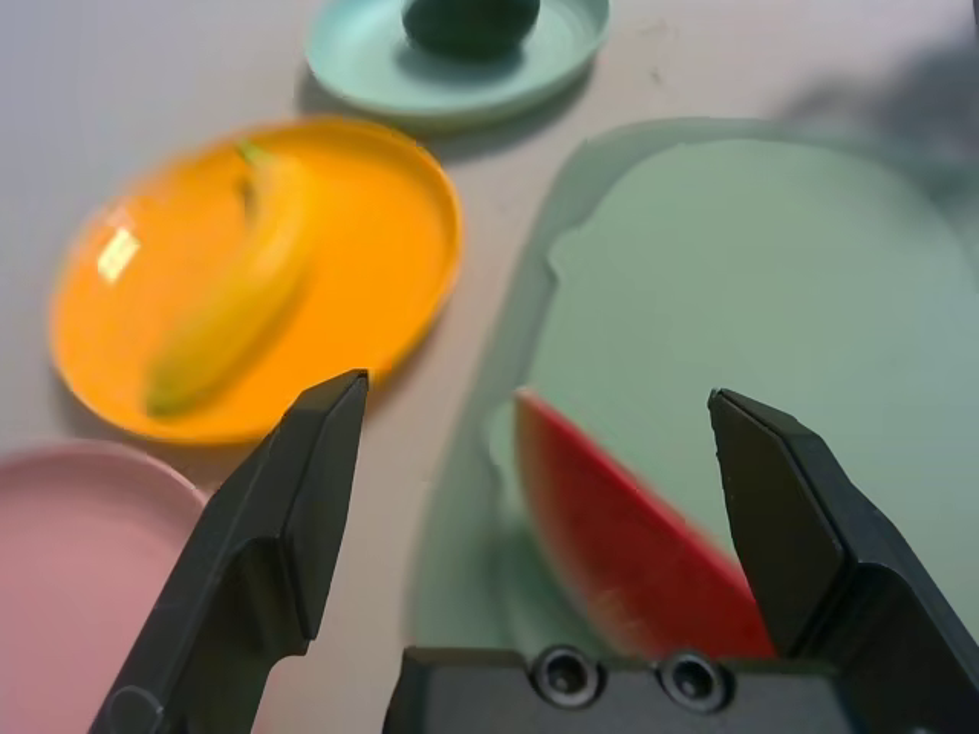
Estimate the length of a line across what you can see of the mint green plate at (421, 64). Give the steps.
Physical size: about 17.9 cm
Edges: (309, 64), (588, 64)
Apparent size = 588 - 309 = 279 px
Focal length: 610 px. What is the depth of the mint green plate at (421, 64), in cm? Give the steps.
Depth = focal length * physical size / apparent size = 610 * 17.9 / 279 = 39.1 cm
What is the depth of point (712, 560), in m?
0.16
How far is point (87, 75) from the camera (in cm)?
45.3
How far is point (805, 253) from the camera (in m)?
0.28
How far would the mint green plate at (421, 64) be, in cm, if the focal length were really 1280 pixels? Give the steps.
Depth = focal length * physical size / apparent size = 1280 * 17.9 / 279 = 82.1 cm
